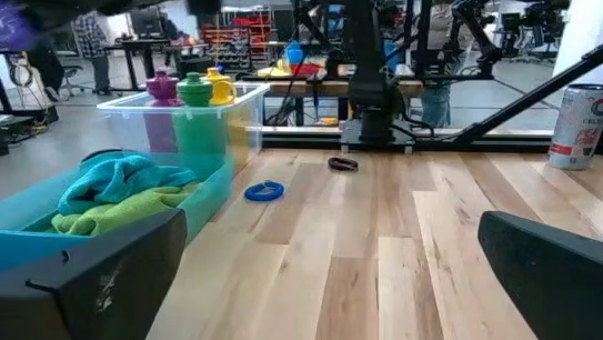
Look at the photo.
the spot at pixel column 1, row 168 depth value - 2.54 m.
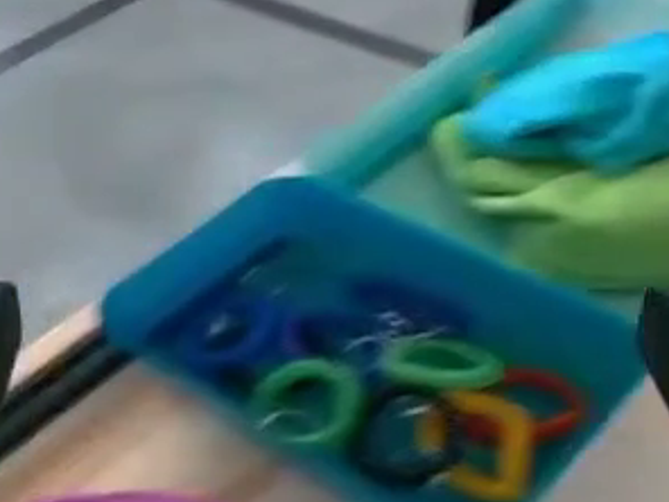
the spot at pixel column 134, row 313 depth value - 0.37 m.
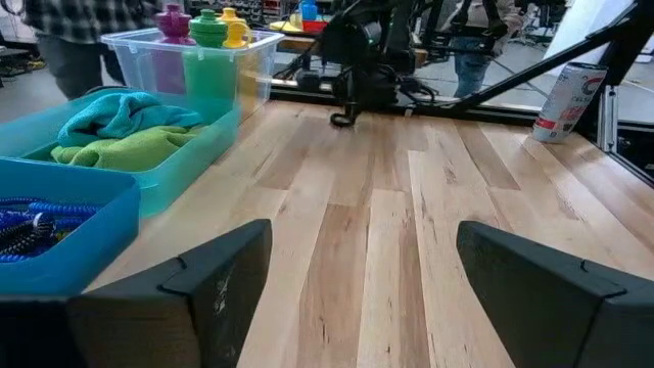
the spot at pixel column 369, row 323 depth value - 0.28 m.
